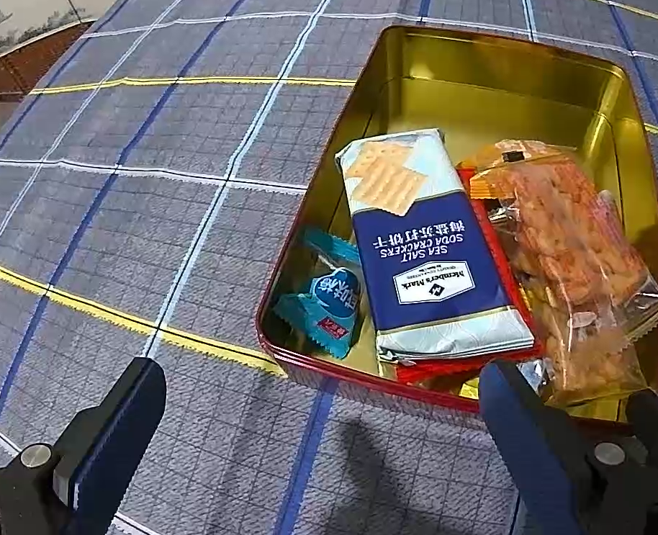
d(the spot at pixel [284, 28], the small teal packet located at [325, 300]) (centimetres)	30.1
